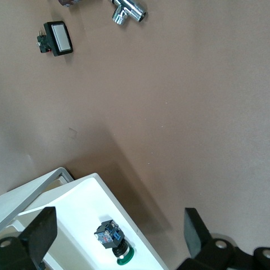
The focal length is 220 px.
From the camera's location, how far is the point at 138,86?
353mm

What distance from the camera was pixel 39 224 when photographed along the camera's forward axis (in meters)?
0.125

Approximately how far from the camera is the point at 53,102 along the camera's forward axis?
445mm

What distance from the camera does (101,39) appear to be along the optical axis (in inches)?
13.50

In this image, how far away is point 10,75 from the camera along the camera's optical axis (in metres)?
0.461

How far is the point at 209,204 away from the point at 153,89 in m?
0.233

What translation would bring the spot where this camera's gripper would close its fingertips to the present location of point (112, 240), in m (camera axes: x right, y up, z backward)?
(-0.029, -0.122, -0.217)

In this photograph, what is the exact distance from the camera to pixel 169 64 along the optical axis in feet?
1.044

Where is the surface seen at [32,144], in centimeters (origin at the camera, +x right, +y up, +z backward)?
(-25.2, -2.3, -53.6)

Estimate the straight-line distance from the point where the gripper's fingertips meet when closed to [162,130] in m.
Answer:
0.227

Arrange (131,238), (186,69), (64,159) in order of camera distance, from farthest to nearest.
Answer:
(64,159) > (131,238) > (186,69)

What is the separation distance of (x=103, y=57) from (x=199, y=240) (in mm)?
314

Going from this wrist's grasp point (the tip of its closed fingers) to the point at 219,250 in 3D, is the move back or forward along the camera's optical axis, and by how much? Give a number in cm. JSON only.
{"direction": "back", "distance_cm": 6.4}

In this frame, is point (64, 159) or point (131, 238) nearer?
point (131, 238)

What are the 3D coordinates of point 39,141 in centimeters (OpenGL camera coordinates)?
(-22.9, -1.6, -52.0)

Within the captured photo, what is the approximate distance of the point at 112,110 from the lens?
39.5 cm

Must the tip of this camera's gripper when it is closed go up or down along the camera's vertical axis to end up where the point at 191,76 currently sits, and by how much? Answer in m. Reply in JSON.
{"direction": "up", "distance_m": 0.148}

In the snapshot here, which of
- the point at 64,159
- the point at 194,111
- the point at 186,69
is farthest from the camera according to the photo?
the point at 64,159

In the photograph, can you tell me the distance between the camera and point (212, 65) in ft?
0.972

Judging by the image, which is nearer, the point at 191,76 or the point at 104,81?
the point at 191,76

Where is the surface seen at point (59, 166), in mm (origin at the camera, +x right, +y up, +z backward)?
(-184, -78, -532)

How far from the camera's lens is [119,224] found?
1.300ft

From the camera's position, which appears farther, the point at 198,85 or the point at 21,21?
the point at 21,21

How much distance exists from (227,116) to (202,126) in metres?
0.040

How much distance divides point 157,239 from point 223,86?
38.2 cm

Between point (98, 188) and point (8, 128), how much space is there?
1.116 feet
